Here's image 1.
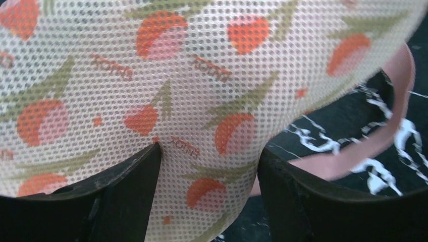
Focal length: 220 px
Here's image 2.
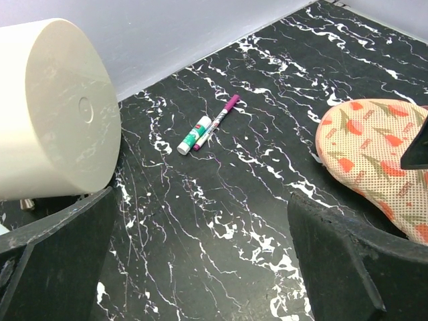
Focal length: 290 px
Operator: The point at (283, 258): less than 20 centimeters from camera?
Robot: no
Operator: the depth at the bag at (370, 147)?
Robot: Depth: 39.0 centimeters.
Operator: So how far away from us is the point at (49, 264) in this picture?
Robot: Close to 8.5 centimeters.
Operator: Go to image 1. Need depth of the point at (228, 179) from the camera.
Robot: 12.6 centimeters from the camera.
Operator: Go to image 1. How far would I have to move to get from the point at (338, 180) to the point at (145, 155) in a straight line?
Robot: Estimated: 16.2 centimeters.
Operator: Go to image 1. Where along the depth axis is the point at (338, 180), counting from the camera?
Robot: Estimated at 18.4 centimeters.
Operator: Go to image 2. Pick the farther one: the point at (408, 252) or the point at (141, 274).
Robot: Probably the point at (141, 274).
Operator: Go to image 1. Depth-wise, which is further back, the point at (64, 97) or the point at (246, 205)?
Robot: Farther: the point at (246, 205)
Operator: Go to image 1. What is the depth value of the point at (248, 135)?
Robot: I'd say 11.7 centimeters.
